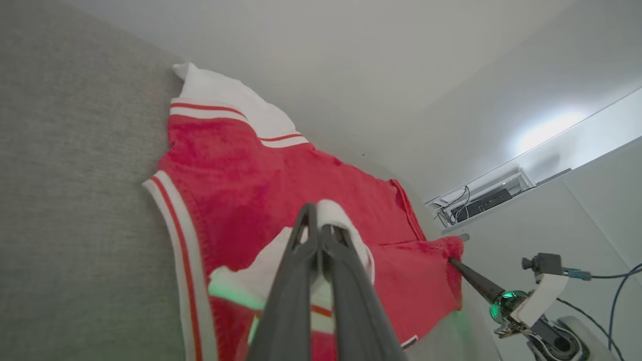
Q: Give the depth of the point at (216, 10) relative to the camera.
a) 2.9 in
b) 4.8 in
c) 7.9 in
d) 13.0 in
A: d)
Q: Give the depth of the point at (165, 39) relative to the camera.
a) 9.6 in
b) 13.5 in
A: b)
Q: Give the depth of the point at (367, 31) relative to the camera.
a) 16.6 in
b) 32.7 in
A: a)
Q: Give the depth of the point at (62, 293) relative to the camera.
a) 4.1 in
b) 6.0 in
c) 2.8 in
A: a)
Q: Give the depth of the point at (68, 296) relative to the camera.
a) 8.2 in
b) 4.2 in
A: b)
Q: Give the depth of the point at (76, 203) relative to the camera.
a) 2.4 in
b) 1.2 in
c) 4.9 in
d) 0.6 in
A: c)
